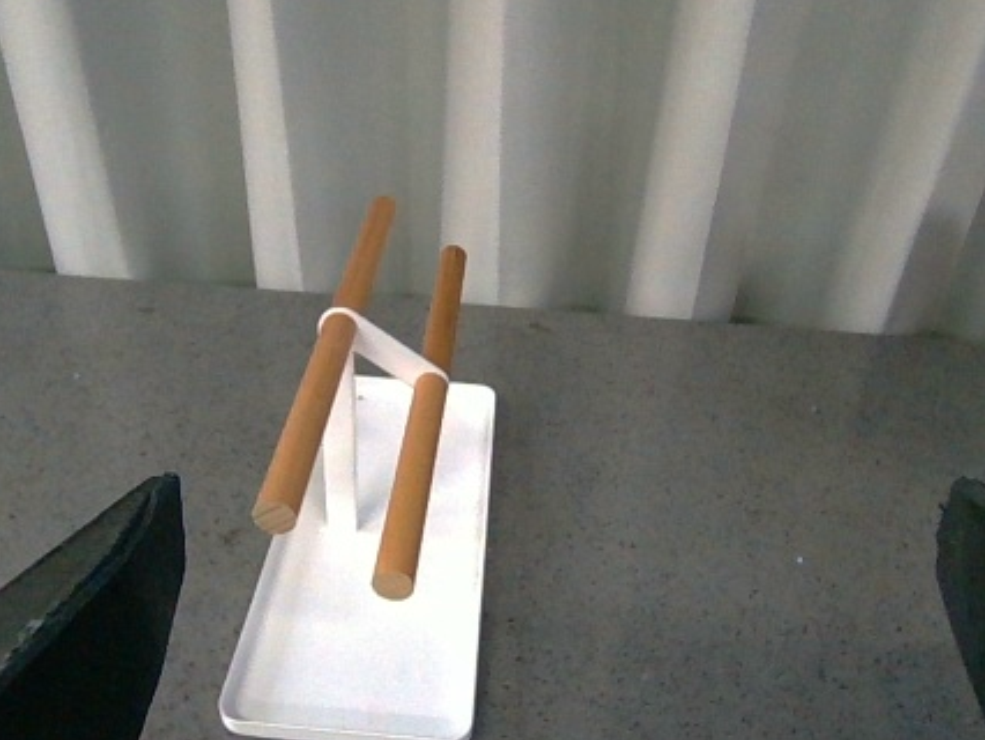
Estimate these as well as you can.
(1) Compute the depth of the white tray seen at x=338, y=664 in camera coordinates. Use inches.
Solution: 16.3 inches
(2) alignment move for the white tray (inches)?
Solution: 2.6 inches to the left, 10.7 inches down
